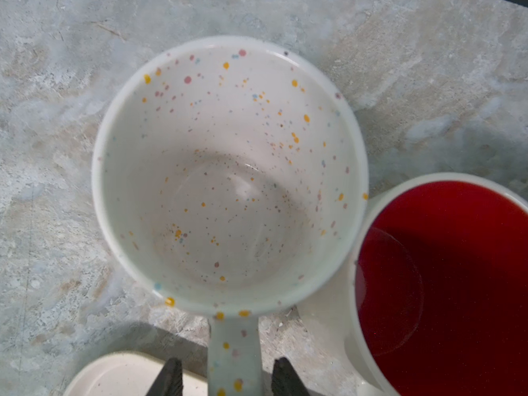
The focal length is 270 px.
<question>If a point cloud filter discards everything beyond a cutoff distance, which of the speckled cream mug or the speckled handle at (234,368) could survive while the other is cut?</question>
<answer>the speckled handle</answer>
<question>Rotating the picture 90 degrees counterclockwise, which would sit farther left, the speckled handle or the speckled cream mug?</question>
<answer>the speckled cream mug</answer>
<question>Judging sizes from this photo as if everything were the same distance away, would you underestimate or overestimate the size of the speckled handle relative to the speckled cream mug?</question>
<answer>overestimate</answer>
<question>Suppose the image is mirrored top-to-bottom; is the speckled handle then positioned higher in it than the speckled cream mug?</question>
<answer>yes</answer>
